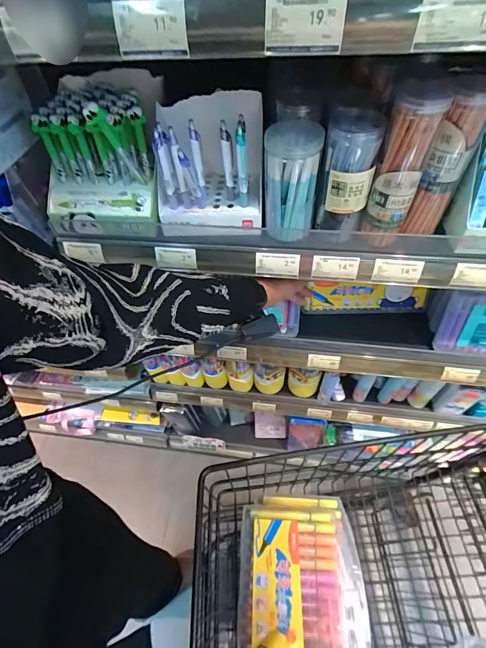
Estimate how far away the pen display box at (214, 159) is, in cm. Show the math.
Edges: (218, 91), (218, 229)
Real size ≈ 20.0 cm
Size in the image = 229 - 91 = 138 px
Focal length ≈ 330 px
Depth = focal length · real size / size in the image = 330 · 20.0 / 138 = 47.8 cm
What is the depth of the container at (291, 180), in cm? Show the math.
Edges: (294, 119), (294, 241)
Real size ≈ 16.9 cm
Size in the image = 241 - 119 = 122 px
Depth = focal length · real size / size in the image = 330 · 16.9 / 122 = 45.7 cm
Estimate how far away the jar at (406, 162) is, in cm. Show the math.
Edges: (431, 79), (367, 242)
Real size ≈ 21.7 cm
Size in the image = √((431 - 367)² + (242 - 79)²) = 175 px
Depth = focal length · real size / size in the image = 330 · 21.7 / 175 = 40.9 cm
